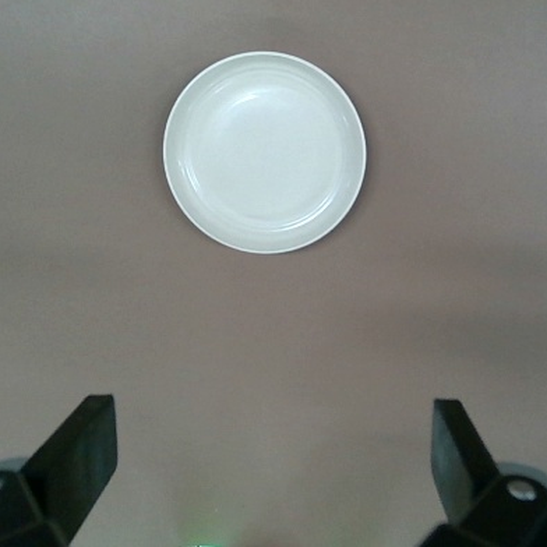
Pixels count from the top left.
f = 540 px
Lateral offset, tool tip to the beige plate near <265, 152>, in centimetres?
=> 3.5 cm left to line up with the beige plate near <265, 152>.
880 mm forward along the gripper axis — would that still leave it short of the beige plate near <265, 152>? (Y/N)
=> N
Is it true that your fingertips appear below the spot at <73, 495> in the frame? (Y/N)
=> N.
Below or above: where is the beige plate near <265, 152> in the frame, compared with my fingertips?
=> The beige plate near <265, 152> appears above the fingertips in the frame.
